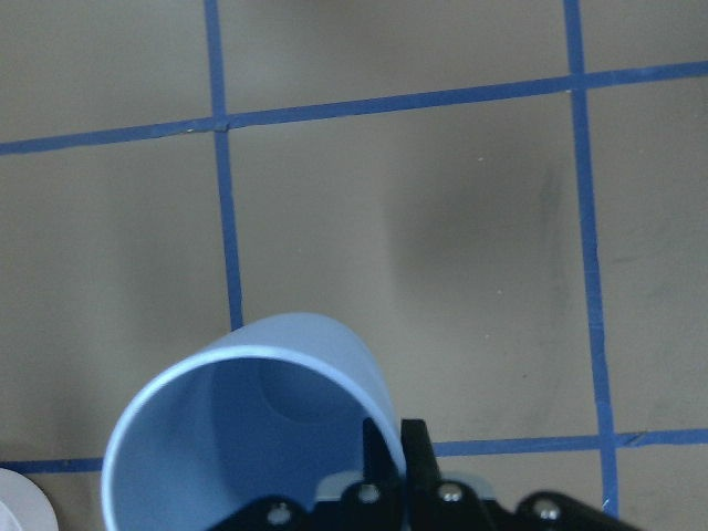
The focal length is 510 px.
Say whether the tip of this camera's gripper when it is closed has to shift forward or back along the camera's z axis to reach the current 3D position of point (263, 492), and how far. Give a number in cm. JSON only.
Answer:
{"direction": "forward", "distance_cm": 3.2}

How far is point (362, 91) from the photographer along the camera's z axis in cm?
34.8

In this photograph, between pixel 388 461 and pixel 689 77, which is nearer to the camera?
pixel 388 461

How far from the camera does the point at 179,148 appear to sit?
0.36 meters

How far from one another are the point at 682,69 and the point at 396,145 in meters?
0.19

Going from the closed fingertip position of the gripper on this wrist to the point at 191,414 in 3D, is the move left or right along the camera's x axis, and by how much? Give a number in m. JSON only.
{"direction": "left", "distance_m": 0.071}

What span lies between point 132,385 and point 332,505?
30.1 cm

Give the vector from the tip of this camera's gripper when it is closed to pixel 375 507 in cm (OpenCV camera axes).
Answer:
(-0.8, -0.8, -5.1)

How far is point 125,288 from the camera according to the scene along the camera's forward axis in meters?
0.37

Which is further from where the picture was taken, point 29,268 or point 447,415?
point 29,268

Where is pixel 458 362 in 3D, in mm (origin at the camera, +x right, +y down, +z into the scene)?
(66, 68, 347)

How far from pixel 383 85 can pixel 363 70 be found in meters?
0.02

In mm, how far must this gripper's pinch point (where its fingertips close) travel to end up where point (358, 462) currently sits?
44

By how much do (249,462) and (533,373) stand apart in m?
0.21

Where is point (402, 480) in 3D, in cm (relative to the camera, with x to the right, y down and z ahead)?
(1.0, 5.5, 12.8)

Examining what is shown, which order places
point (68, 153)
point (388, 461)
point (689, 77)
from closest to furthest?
1. point (388, 461)
2. point (689, 77)
3. point (68, 153)

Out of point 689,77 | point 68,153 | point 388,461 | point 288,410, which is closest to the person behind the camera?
point 388,461

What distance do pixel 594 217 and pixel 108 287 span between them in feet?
1.12

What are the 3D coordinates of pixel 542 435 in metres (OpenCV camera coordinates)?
(0.122, 0.116, 0.343)

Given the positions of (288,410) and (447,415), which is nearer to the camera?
(288,410)

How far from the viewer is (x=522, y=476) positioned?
34.5cm

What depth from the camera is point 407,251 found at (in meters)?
0.35

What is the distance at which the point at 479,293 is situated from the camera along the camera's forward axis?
0.34 m

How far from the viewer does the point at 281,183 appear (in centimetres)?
35.5

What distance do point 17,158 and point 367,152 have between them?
25.8 cm

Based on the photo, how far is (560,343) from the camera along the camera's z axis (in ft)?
1.12

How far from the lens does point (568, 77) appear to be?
33.5cm
